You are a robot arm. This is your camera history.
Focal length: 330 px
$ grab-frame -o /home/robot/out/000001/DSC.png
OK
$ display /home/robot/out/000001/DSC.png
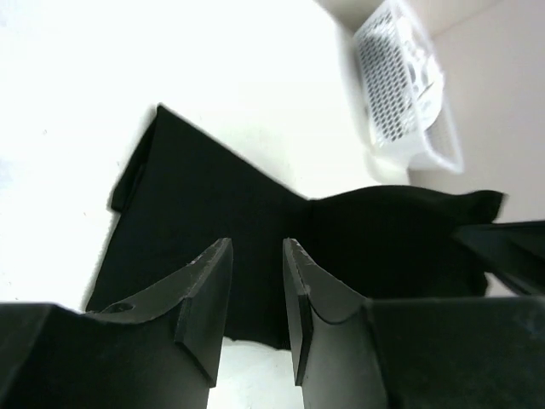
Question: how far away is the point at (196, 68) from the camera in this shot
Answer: 36.0 centimetres.

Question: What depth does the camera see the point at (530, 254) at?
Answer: 24.5 centimetres.

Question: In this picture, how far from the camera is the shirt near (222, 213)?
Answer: 33.2 centimetres.

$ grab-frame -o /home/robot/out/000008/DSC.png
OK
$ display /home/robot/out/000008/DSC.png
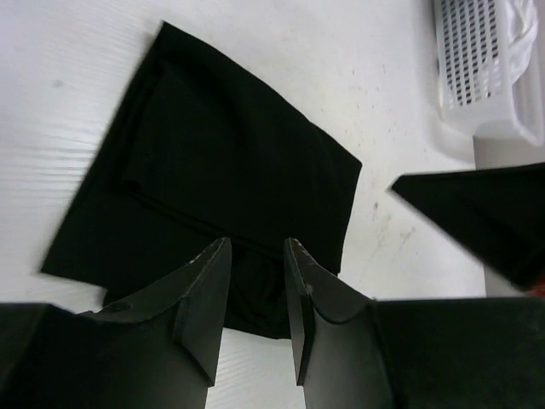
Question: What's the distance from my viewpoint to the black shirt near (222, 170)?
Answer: 23.9 centimetres.

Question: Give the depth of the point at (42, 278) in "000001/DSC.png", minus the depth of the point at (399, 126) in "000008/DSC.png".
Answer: -23.6 centimetres.

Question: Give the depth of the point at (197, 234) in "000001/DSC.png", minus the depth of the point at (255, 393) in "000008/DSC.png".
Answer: 4.2 centimetres.

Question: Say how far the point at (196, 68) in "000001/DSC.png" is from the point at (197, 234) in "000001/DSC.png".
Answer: 18.6 centimetres.

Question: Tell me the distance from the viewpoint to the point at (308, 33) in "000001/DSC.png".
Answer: 56.5 centimetres.

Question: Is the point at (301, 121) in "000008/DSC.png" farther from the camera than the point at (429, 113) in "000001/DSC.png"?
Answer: No.

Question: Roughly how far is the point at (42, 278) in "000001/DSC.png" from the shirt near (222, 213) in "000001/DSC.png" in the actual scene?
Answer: 16.0 centimetres.

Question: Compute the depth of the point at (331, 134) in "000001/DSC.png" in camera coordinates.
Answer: 54.1 centimetres.

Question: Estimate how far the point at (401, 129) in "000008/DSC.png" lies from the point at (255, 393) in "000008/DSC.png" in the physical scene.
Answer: 37.7 centimetres.

